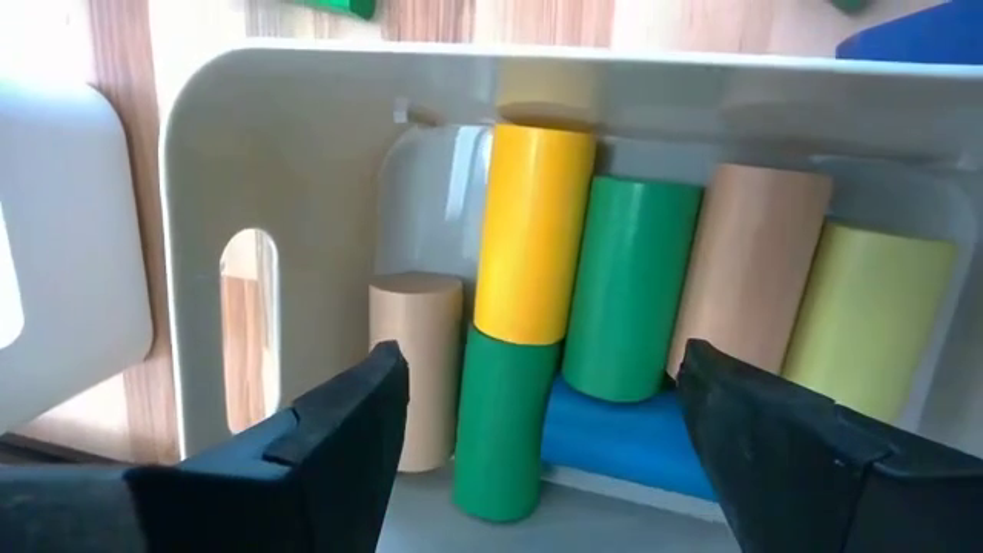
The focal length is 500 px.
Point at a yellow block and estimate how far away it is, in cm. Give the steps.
Position in the image: (541, 168)
Endpoints: (519, 344), (546, 129)
Apparent span = √((546 − 519)² + (344 − 129)²) = 217 px
Real span ≈ 6.0 cm
Distance from the camera = focal length × real span / apparent span = 500 × 6.0 / 217 = 13.8 cm
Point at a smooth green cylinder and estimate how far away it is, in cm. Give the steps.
Position in the image: (642, 212)
Endpoints: (605, 400), (649, 181)
Apparent span = √((649 − 605)² + (400 − 181)²) = 223 px
Real span ≈ 6.2 cm
Distance from the camera = focal length × real span / apparent span = 500 × 6.2 / 223 = 13.9 cm
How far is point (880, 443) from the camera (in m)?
0.062
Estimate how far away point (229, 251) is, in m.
0.202
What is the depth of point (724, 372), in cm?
8.7
